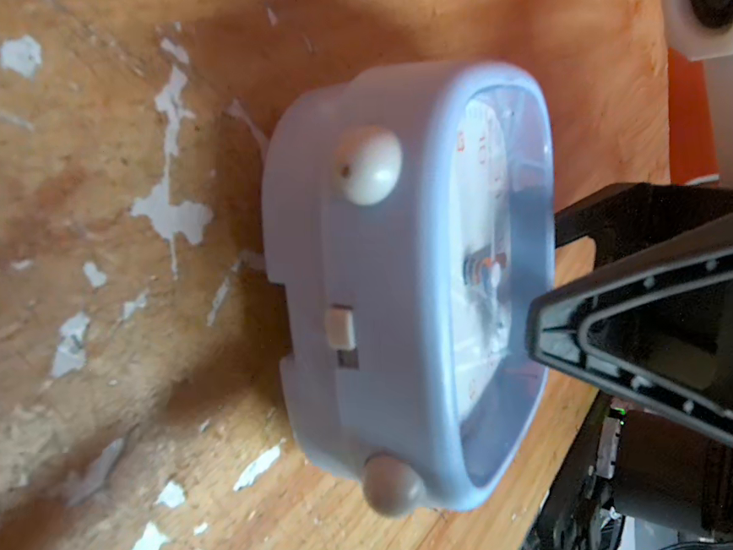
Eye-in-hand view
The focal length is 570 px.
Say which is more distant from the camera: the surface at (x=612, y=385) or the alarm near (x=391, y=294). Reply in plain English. The surface at (x=612, y=385) is farther.
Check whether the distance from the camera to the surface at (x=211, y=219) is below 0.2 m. Yes.
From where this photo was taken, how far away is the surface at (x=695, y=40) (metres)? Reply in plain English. Close to 0.185 m.
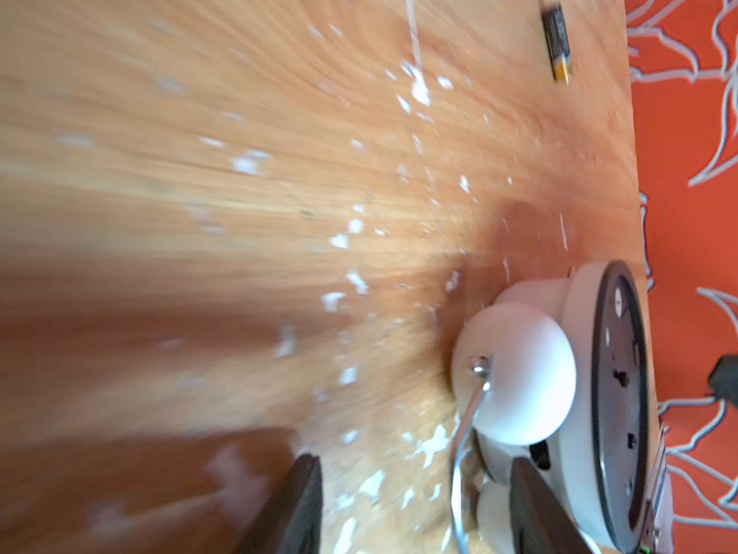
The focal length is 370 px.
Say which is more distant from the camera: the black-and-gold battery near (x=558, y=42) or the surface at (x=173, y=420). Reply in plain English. The black-and-gold battery near (x=558, y=42) is farther.
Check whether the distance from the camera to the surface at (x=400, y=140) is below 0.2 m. Yes.
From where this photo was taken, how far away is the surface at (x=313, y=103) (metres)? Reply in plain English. Close to 0.112 m.
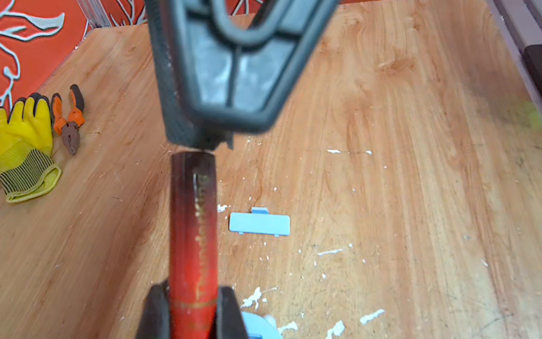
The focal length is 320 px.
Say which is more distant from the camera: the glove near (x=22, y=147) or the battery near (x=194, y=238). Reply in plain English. The glove is farther.
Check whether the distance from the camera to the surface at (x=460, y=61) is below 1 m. Yes.
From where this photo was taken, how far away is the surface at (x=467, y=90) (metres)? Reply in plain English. Close to 0.392 m.
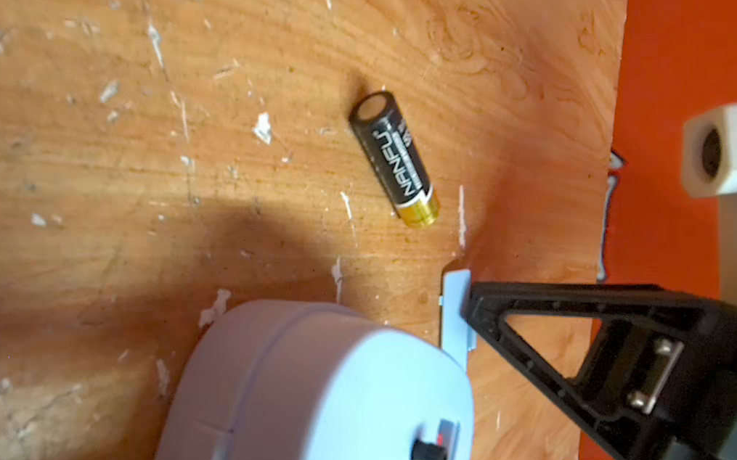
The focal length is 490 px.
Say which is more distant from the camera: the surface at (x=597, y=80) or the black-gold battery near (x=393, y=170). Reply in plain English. The surface at (x=597, y=80) is farther.
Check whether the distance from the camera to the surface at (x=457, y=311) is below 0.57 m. Yes.
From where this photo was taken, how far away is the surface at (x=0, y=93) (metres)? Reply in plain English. Close to 0.070 m.
